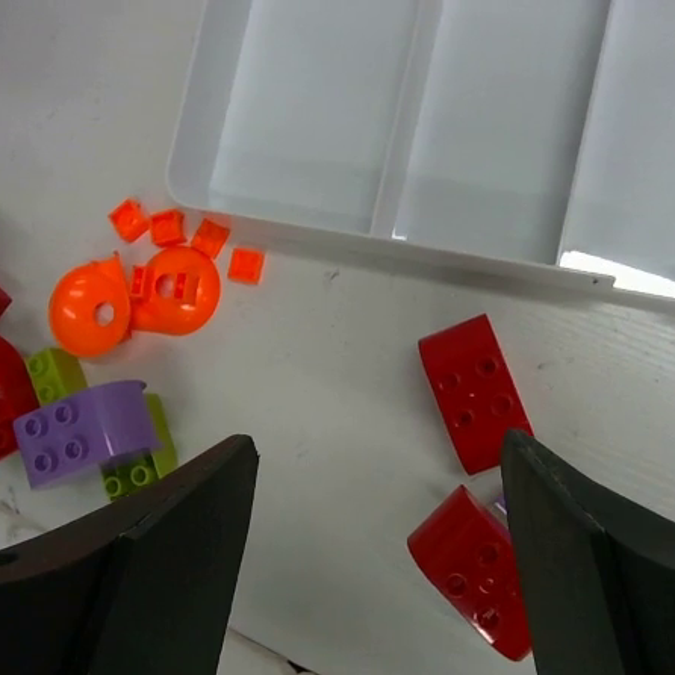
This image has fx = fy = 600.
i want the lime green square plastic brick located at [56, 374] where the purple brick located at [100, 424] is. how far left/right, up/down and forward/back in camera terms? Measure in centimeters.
right 4.7, down 2.1, back 4.8
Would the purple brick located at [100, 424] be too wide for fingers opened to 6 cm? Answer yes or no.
no
